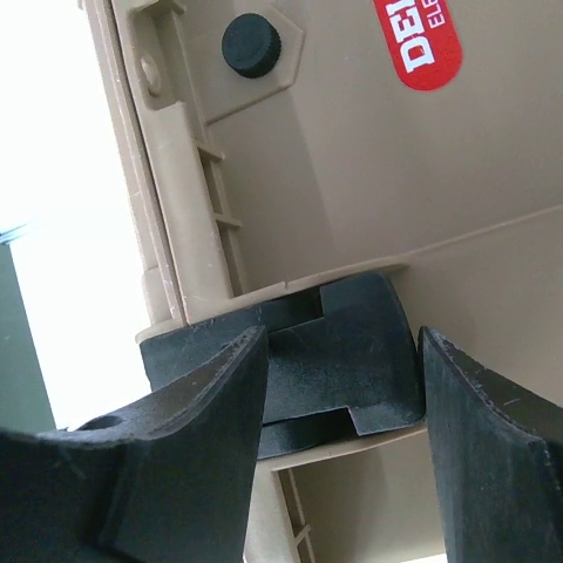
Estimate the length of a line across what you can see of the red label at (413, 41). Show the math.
Real size ≈ 2.5 cm
Opposite edges: (390, 49), (454, 29)
Size in pixels = √((454 − 390)² + (49 − 29)²) = 67 px
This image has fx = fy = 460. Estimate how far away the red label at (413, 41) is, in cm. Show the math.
Depth = focal length × real size / size in pixels = 460 × 2.5 / 67 = 17.2 cm
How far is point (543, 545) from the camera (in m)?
0.06
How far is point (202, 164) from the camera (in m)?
0.18
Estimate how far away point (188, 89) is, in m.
0.19
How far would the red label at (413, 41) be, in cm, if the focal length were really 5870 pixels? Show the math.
Depth = focal length × real size / size in pixels = 5870 × 2.5 / 67 = 219.0 cm
